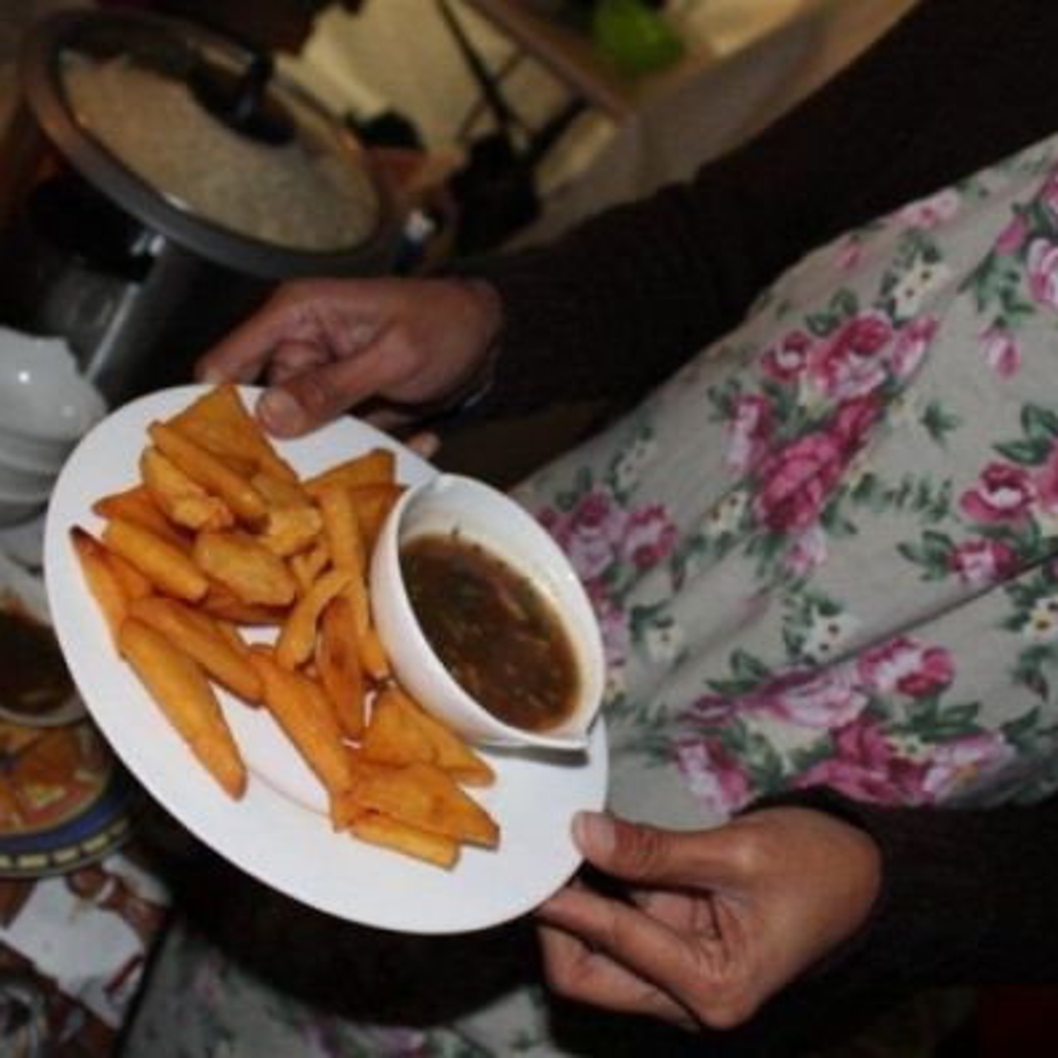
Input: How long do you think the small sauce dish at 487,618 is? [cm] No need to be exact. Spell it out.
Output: twelve centimetres
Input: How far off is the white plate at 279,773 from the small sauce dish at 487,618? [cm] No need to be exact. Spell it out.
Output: ten centimetres
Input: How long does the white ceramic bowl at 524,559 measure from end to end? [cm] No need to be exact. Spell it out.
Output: eleven centimetres
